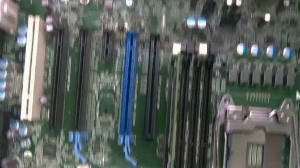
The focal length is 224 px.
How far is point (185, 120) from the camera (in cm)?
19.7
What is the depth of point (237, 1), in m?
0.190
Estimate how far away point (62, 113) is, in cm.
19.5
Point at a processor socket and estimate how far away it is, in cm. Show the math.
Pixel: (256, 150)
Edges: (213, 152), (299, 155)
Size in the image = sqrt((299 - 213)**2 + (155 - 152)**2) = 86 px
Physical size ~ 7.8 cm
Depth = focal length * physical size / size in the image = 224 * 7.8 / 86 = 20.3 cm
